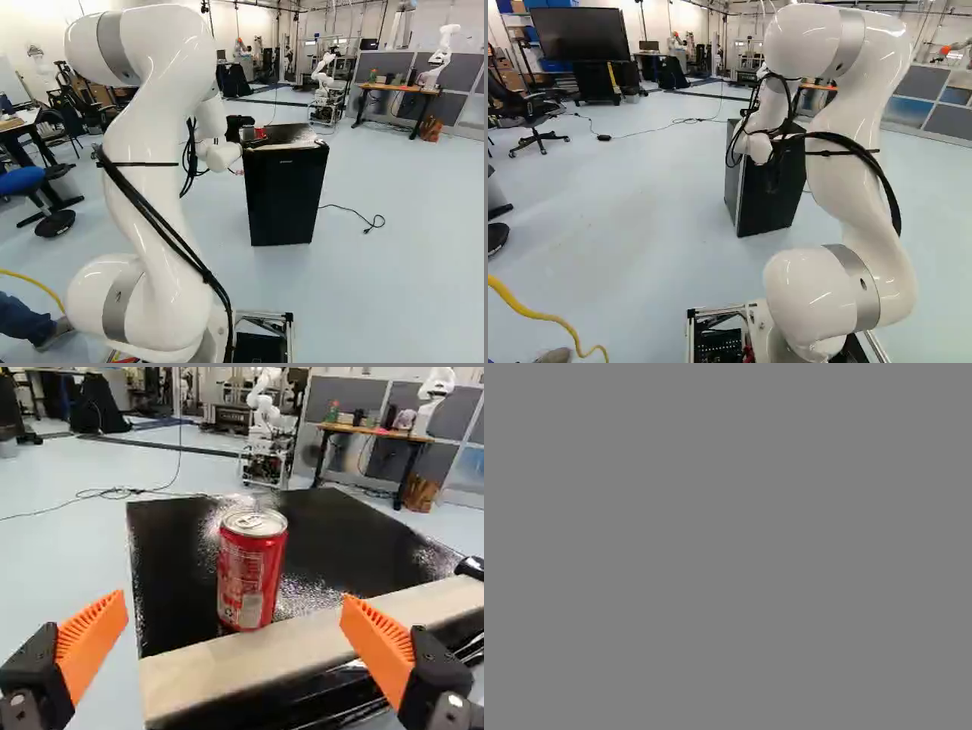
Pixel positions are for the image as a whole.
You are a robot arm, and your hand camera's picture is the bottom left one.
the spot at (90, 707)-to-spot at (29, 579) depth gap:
19.8 inches
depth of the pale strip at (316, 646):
9.7 inches
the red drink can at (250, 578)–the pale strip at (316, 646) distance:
3.5 inches
